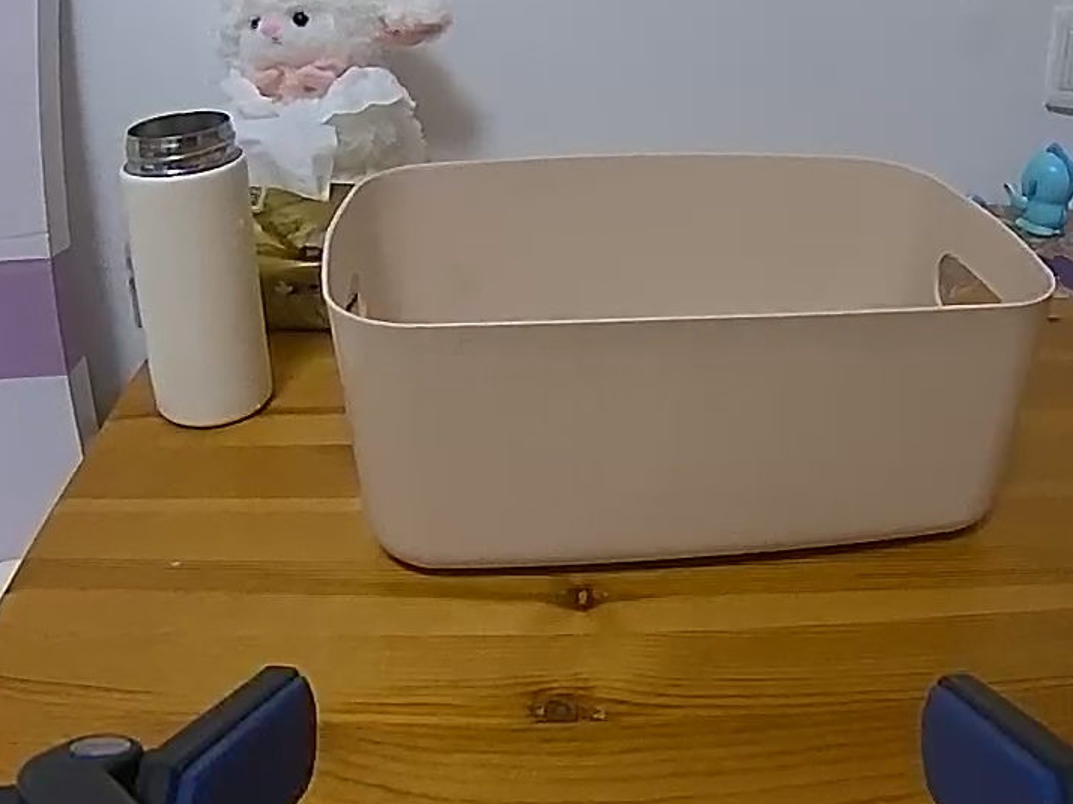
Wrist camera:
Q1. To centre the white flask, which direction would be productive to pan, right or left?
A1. Left

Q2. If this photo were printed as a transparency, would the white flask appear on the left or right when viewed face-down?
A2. Right

